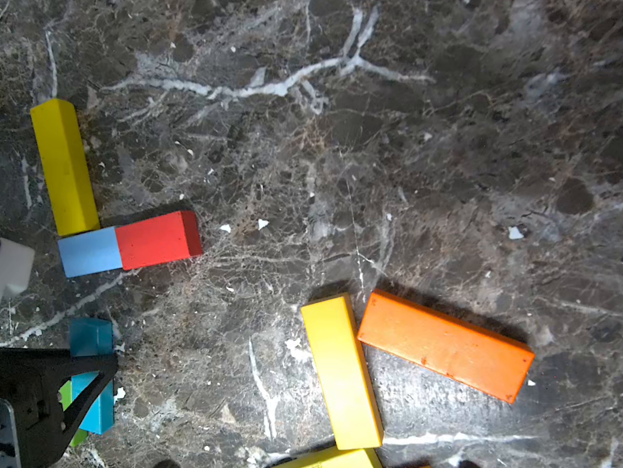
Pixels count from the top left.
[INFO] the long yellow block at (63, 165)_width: 33 millimeters
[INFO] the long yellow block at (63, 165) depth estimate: 246 millimeters
